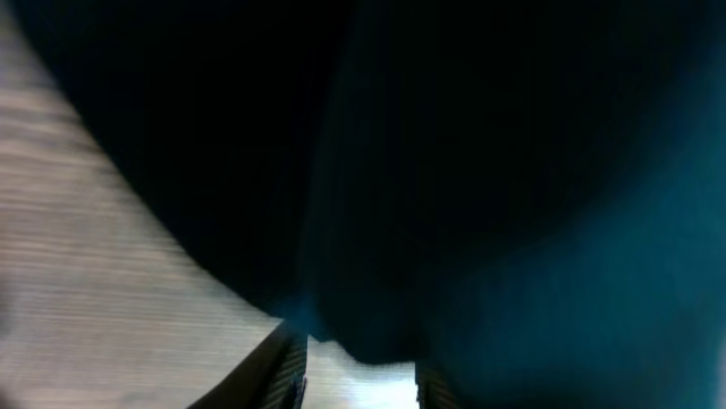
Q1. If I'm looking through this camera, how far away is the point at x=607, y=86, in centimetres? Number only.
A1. 9.5

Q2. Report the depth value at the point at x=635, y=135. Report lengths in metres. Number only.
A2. 0.103

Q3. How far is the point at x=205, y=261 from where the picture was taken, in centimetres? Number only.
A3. 12.9

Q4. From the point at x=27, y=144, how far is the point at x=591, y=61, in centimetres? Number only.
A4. 15.1

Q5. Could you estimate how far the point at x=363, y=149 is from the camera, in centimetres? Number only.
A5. 10.5

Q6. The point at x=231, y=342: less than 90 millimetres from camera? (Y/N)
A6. N

